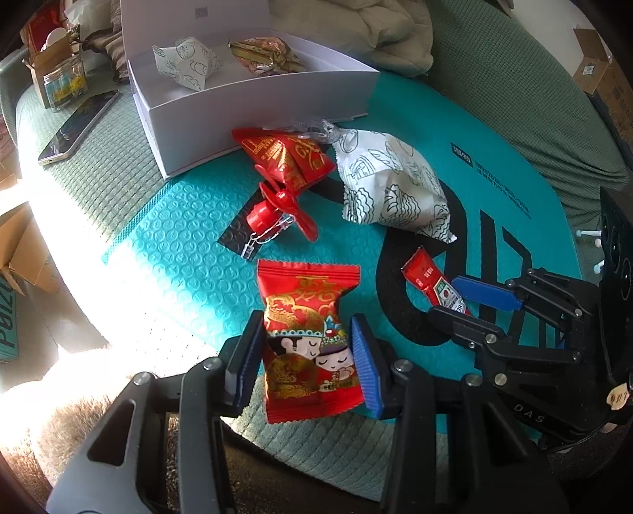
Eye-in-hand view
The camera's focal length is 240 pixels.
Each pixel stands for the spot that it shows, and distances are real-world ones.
Distance, pixel [266, 405] to pixel [193, 190]? Tell me briefly. approx 5.5 inches
From where the camera is, is pixel [440, 318] the more distant one compared to pixel [434, 257]? Yes or no? No
Please report the distance between the lens and pixel [342, 104]. Tell me briefly. It's about 8.1 inches away.
Kindly provide the distance between pixel [166, 107] and pixel [434, 257]. Tell me briefly. That's roughly 8.5 inches.
